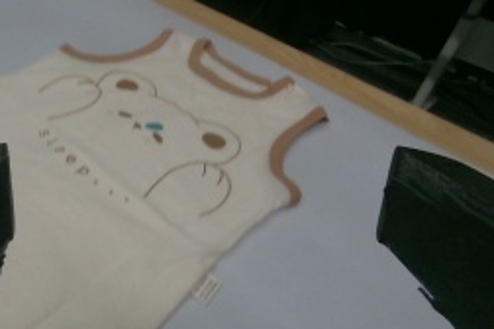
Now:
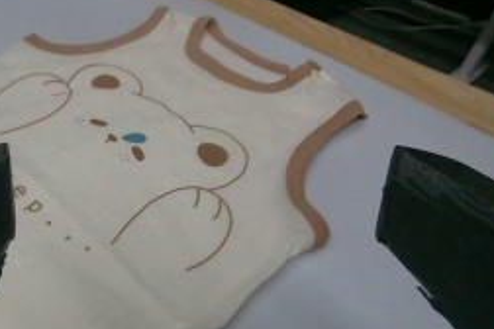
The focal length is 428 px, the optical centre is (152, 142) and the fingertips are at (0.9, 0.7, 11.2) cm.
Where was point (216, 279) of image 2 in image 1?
[221, 221]
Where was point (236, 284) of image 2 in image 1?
[235, 225]
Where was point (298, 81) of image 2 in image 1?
[277, 91]
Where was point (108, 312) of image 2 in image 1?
[145, 239]
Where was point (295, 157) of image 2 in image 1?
[275, 145]
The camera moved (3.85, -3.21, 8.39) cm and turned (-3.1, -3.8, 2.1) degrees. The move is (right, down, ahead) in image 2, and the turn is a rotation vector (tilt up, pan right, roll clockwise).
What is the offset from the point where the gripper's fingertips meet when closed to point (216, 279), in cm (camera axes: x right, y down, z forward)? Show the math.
Match in image 1: (221, 221)
Lens distortion: small
Corrected for the turn = (221, 221) rotated by (3.1, 3.8, -2.1) degrees = (252, 195)
Disparity in y = 195 - 279 = -84 px
Pixels from centre = 195 - 142 = 53 px
Depth = (focal length · move down - pixels from centre · move ahead) / disparity = (428 · (-3.21) - 53 · 8.39) / (-84) = (-1373.88 - 444.67) / (-84) = -1818.55 / (-84) = 21.6 cm
Right of the camera = (x - centre x) · depth / focal length = (216 - 152) · 21.6 / 428 = 3.2 cm
Down from the camera = (y - centre y) · depth / focal length = (279 - 142) · 21.6 / 428 = 6.9 cm
From the fingertips = (right, down, depth) - fingertips = (3.2, 6.9, 21.6) - (0.9, 0.7, 11.2) = (2.3, 6.2, 10.4) cm
Between the fingers? no
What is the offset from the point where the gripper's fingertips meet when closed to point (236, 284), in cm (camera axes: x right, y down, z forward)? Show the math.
Match in image 1: (235, 225)
Lens distortion: small
Corrected for the turn = (235, 225) rotated by (3.1, 3.8, -2.1) degrees = (267, 199)
Disparity in y = 199 - 284 = -85 px
Pixels from centre = 199 - 142 = 57 px
Depth = (focal length · move down - pixels from centre · move ahead) / disparity = (428 · (-3.21) - 57 · 8.39) / (-85) = (-1373.88 - 478.23) / (-85) = -1852.11 / (-85) = 21.8 cm
Right of the camera = (x - centre x) · depth / focal length = (236 - 152) · 21.8 / 428 = 4.3 cm
Down from the camera = (y - centre y) · depth / focal length = (284 - 142) · 21.8 / 428 = 7.2 cm
From the fingertips = (right, down, depth) - fingertips = (4.3, 7.2, 21.8) - (0.9, 0.7, 11.2) = (3.4, 6.5, 10.6) cm
Between the fingers? no
